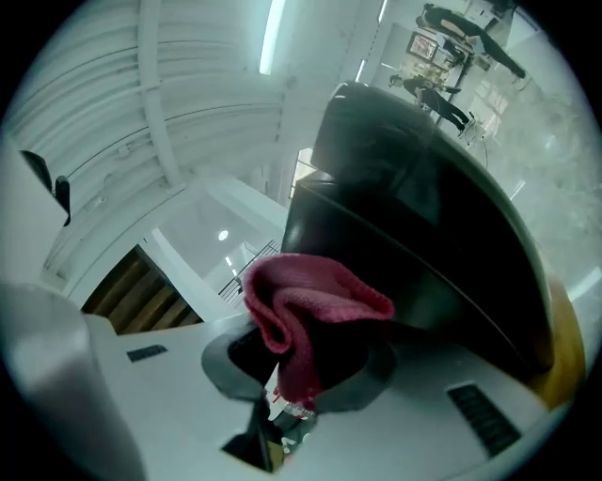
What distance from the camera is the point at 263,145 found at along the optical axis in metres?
2.110

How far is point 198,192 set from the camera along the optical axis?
1418 mm

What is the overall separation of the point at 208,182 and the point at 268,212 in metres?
0.860

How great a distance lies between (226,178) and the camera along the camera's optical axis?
1382 mm

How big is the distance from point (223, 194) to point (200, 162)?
0.660 m

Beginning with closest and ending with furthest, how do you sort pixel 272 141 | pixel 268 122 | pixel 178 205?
pixel 178 205 < pixel 268 122 < pixel 272 141

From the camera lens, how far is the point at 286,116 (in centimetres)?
198.1

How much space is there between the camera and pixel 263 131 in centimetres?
198.9

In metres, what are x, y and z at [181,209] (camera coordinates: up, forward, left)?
(0.329, 1.316, 1.289)

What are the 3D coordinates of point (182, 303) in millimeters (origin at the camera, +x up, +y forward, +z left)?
(-896, 1534, 1569)

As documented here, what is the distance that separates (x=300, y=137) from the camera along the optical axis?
8.762 feet

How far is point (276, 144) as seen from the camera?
2262mm

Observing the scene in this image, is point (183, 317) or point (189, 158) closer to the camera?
point (189, 158)

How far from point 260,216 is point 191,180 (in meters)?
0.978

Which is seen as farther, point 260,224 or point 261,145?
point 261,145

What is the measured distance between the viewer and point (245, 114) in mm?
1505

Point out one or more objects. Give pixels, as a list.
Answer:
- cloth (306, 305)
- fridge (423, 207)

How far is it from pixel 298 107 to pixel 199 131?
1.970 metres
